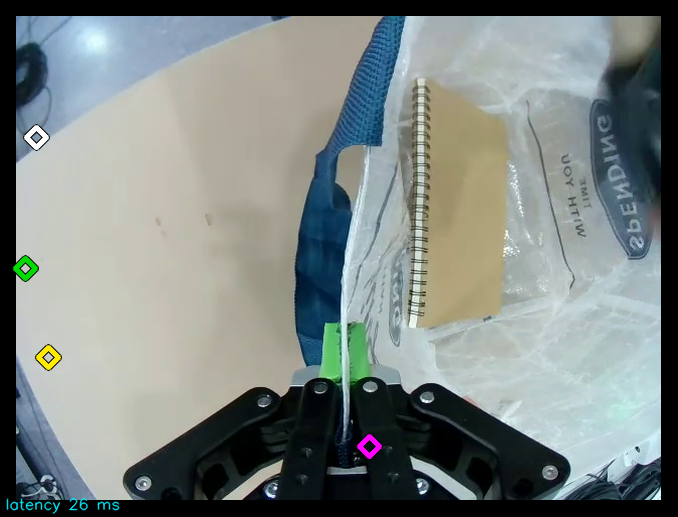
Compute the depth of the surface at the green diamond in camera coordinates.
36.2cm
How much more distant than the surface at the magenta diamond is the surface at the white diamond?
110.8cm
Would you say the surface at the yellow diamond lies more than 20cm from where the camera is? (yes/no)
yes
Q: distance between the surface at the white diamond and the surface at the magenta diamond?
188.3cm
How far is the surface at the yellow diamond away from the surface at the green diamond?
12.5cm
